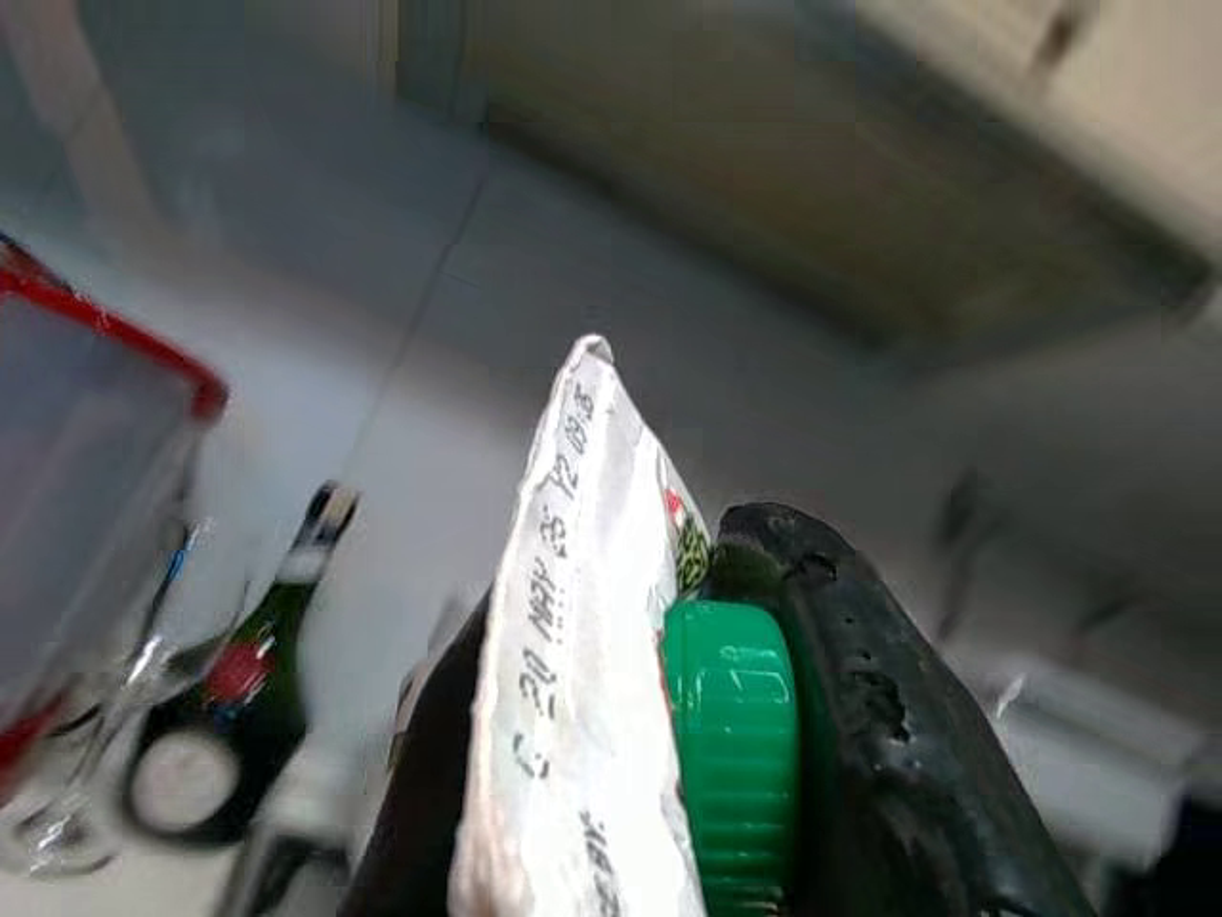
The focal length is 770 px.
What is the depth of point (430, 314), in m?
0.642
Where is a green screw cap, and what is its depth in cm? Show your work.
Location: (722, 648)
Opposite edges: (680, 763), (799, 747)
Span in pixels = √((799 − 680)² + (763 − 747)²) = 120 px
Physical span ≈ 1.0 cm
Depth = focal length × physical span ÷ span in pixels = 770 × 1.0 ÷ 120 = 6.4 cm
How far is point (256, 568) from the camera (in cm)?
52.9
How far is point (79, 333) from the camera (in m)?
0.375
